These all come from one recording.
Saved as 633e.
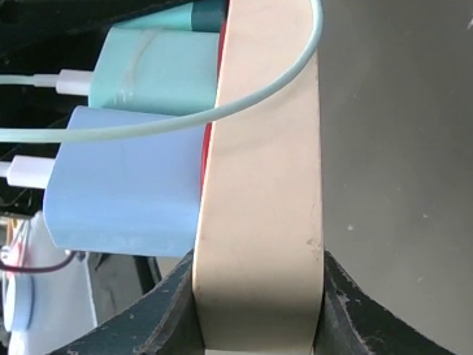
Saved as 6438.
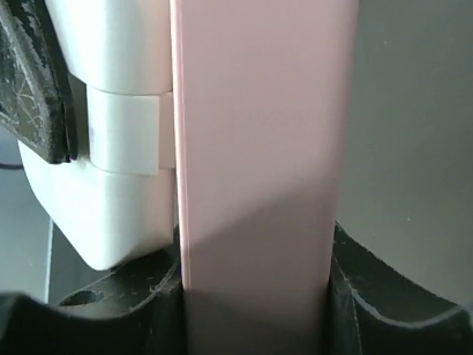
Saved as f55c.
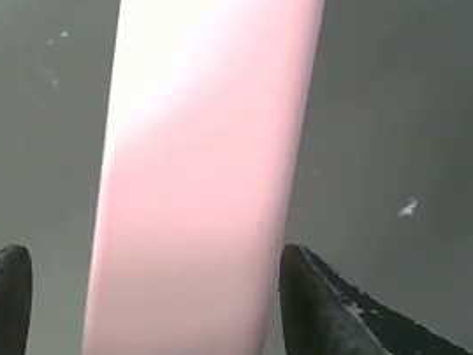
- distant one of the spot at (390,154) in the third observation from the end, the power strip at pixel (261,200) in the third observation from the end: the spot at (390,154) in the third observation from the end
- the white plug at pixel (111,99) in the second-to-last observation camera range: 7.5 cm
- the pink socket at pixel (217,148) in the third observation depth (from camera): 11.8 cm
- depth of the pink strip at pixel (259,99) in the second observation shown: 6.9 cm
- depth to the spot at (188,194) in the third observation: 11.8 cm
